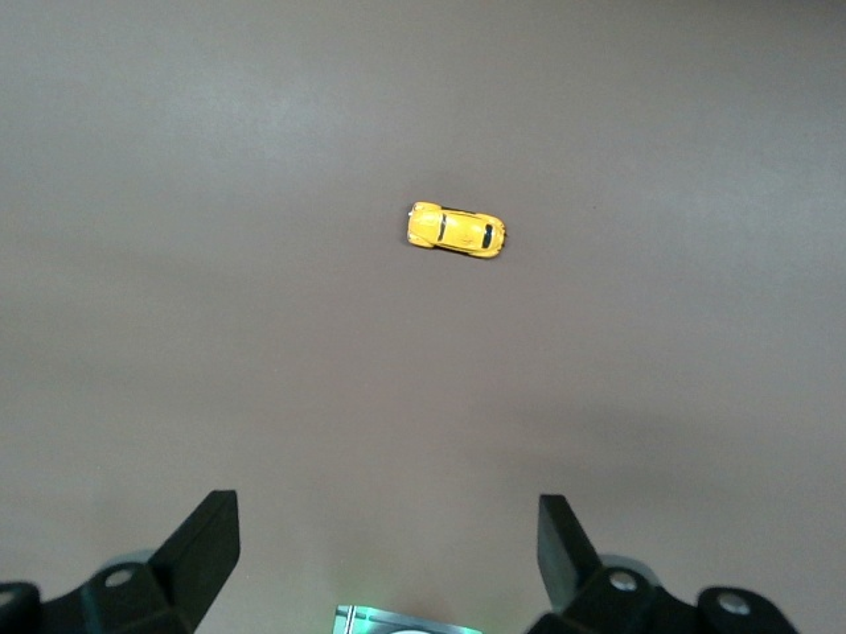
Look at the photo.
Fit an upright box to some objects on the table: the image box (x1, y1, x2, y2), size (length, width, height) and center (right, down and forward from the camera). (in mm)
1. yellow toy car: [407, 202, 506, 258]; [104, 48, 34]; [37, -95, 565] mm

